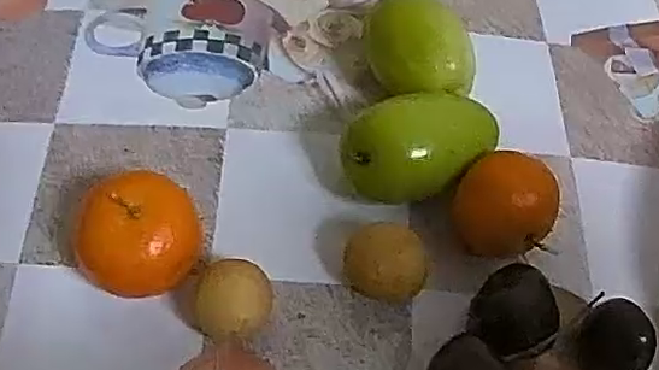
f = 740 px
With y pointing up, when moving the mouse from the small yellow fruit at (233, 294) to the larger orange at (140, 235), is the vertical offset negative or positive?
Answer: positive
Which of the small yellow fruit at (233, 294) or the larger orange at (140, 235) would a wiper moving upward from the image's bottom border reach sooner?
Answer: the small yellow fruit
